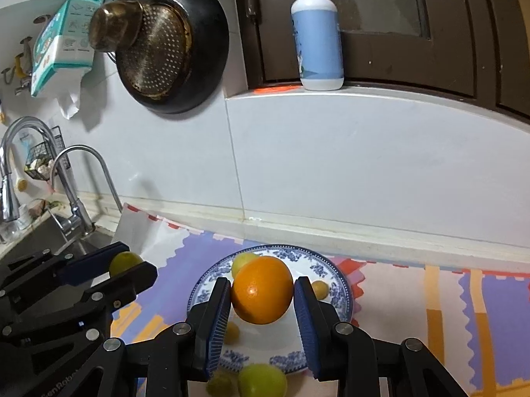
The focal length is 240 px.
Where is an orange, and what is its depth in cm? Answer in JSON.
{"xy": [262, 294], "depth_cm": 10.7}
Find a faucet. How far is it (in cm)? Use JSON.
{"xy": [78, 219], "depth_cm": 52.6}
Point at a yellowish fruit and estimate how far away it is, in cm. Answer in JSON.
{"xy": [123, 261], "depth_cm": 14.3}
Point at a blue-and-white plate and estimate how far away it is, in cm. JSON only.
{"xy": [274, 343], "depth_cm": 25.7}
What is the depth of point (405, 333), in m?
0.234
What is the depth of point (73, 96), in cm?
33.9
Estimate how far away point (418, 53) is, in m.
0.219
